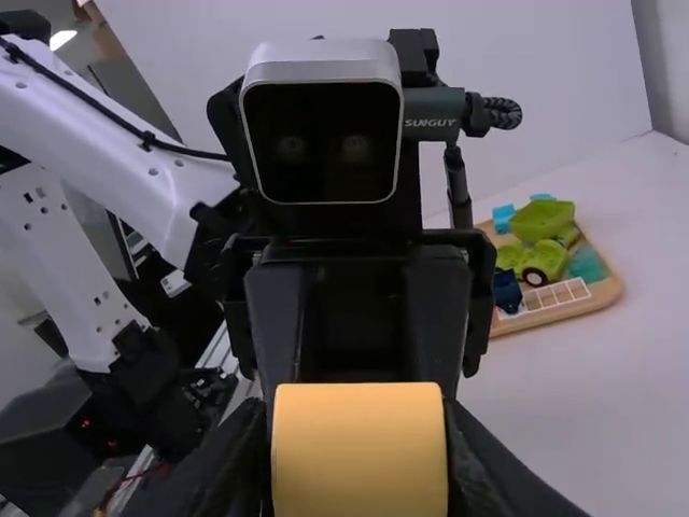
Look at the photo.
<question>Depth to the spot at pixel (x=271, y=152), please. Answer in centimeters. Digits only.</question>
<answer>12.1</answer>
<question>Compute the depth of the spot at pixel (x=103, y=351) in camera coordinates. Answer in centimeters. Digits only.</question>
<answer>39.2</answer>
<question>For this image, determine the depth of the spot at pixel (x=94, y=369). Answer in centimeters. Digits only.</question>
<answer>40.4</answer>
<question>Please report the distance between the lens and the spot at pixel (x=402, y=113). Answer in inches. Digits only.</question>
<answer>4.4</answer>
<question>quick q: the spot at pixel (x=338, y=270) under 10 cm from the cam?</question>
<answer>no</answer>
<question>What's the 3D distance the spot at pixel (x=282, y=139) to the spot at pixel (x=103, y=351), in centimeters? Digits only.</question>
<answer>36.4</answer>
